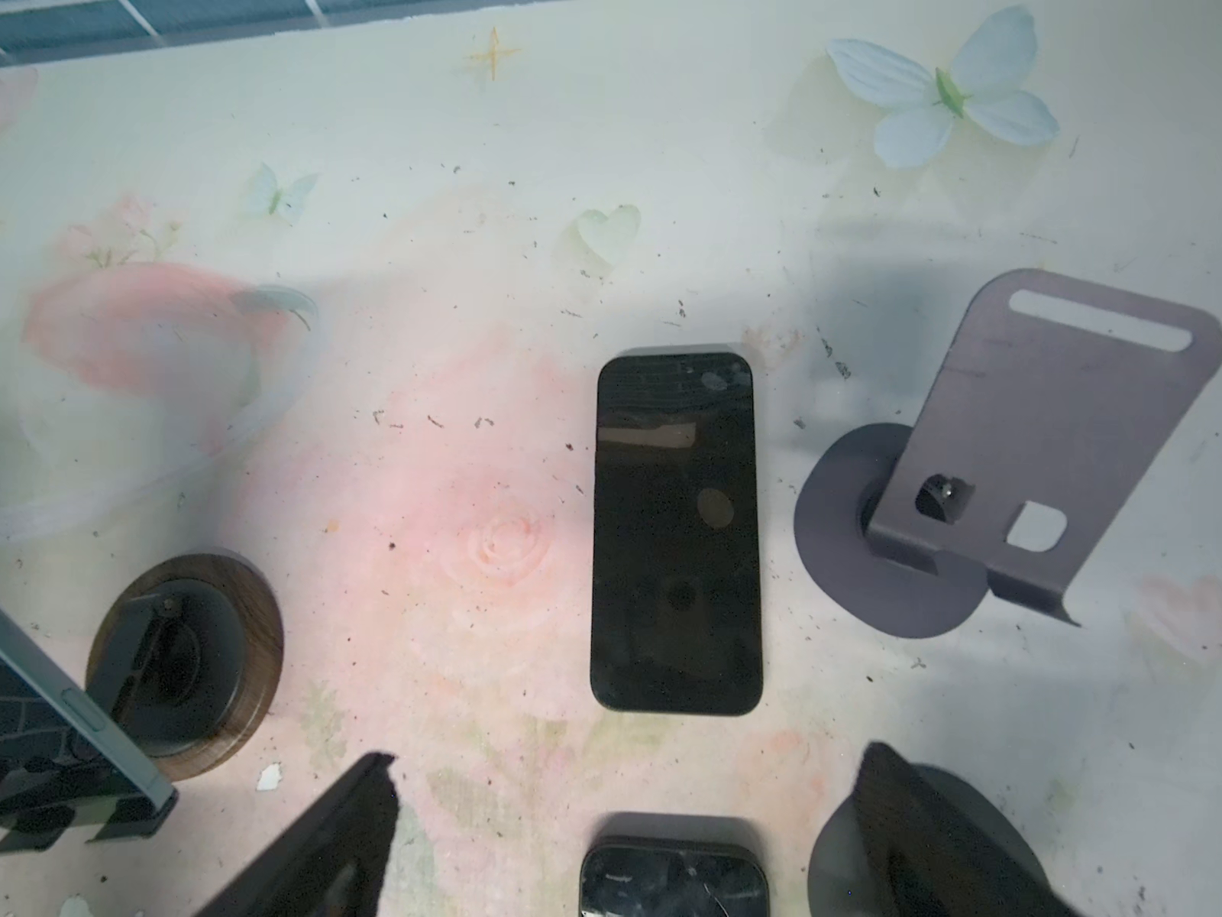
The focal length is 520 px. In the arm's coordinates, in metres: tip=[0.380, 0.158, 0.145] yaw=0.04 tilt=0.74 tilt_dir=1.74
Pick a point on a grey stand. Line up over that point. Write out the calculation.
Grey stand: at (1055, 409)
Where the gripper would land: (649, 693)
Gap right in the image ~ 0.119 m
Gap up in the image ~ 0.078 m
Image right, in the arm's axes = (cos(yaw), sin(yaw)) = (cos(0.04), sin(0.04)) = (0.999, 0.040)
Image up, in the arm's axes = (-sin(yaw), cos(yaw)) = (-0.040, 0.999)
Move = gap right * image right + gap up * image up = 0.119 * (0.999, 0.040) + 0.078 * (-0.040, 0.999) = (0.116, 0.083) m
Goal = tip + move = (0.380, 0.158) + (0.116, 0.083) = (0.496, 0.241) m
Length of the move = sqrt(0.116**2 + 0.083**2) = 0.143 m
Lined up before moving (within 0.02 m)? 0.143 >= 0.02, so no
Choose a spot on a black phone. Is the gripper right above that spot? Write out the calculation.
Black phone: at (678, 590)
Where the gripper would land: (649, 693)
Gap right in the image ~ 0.014 m
Gap up in the image ~ 0.038 m
Image right, in the arm's axes = (cos(yaw), sin(yaw)) = (cos(0.04), sin(0.04)) = (0.999, 0.040)
Image up, in the arm's axes = (-sin(yaw), cos(yaw)) = (-0.040, 0.999)
Move = gap right * image right + gap up * image up = 0.014 * (0.999, 0.040) + 0.038 * (-0.040, 0.999) = (0.012, 0.039) m
Goal = tip + move = (0.380, 0.158) + (0.012, 0.039) = (0.392, 0.197) m
Length of the move = sqrt(0.012**2 + 0.039**2) = 0.041 m
Lined up (within 0.02 m)? 0.041 >= 0.02, so no
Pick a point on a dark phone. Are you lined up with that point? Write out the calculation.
Dark phone: at (638, 876)
Where the gripper would land: (649, 693)
Gap right in the image ~ -0.006 m
Gap up in the image ~ -0.062 m
Image right, in the arm's axes = (cos(yaw), sin(yaw)) = (cos(0.04), sin(0.04)) = (0.999, 0.040)
Image up, in the arm's axes = (-sin(yaw), cos(yaw)) = (-0.040, 0.999)
Move = gap right * image right + gap up * image up = -0.006 * (0.999, 0.040) + (-0.062) * (-0.040, 0.999) = (-0.004, -0.062) m
Goal = tip + move = (0.380, 0.158) + (-0.004, -0.062) = (0.376, 0.096) m
Length of the move = sqrt((-0.004)**2 + (-0.062)**2) = 0.062 m
Lined up (within 0.02 m)? 0.062 >= 0.02, so no
